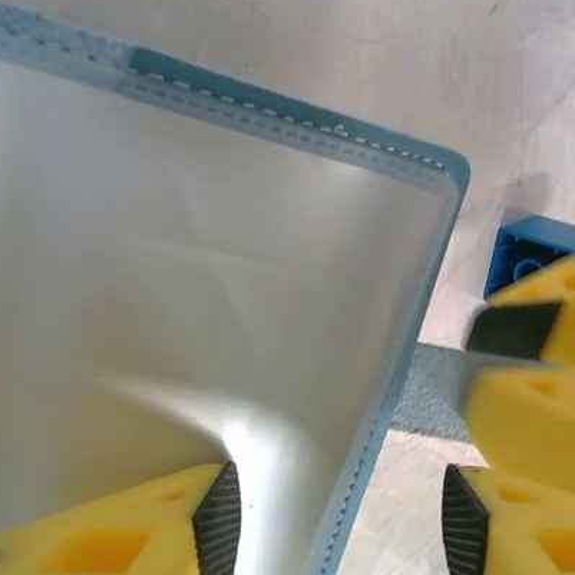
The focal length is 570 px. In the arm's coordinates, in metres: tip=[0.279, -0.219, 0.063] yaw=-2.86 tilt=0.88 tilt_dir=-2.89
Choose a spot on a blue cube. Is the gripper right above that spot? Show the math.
Blue cube: at (532, 243)
Spot straight below the gripper: (271, 449)
Offset right in the image ≈ 0.152 m
Offset up in the image ≈ -0.014 m (measured parallel to the ground, though from here the point appears above the landing spot)
Image right, in the arm's axes = (cos(yaw), sin(yaw)) = (cos(-2.86), sin(-2.86)) = (-0.961, -0.278)
Image up, in the arm's axes = (-sin(yaw), cos(yaw)) = (0.278, -0.961)
Move = offset right × image right + offset up × image up = 0.152 × (-0.961, -0.278) + (-0.014) × (0.278, -0.961) = (-0.150, -0.029) m
Target = tip + move = (0.279, -0.219) + (-0.150, -0.029) = (0.129, -0.248) m
Length of the move = √((-0.150)² + (-0.029)²) = 0.153 m
Lined up (within 0.02 m)? 0.153 ≥ 0.02, so no
